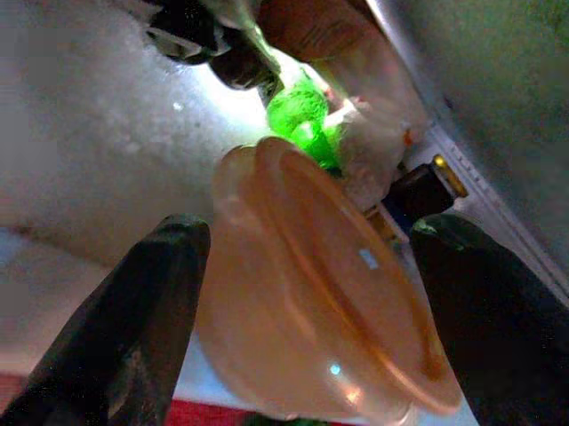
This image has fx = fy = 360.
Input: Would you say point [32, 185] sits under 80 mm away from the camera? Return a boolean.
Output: false
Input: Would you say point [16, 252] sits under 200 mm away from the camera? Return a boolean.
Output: true
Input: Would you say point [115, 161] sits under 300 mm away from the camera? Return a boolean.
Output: true
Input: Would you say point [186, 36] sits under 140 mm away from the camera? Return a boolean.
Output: false
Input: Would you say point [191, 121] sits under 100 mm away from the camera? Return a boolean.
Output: false
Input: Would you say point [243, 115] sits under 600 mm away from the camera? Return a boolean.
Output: true
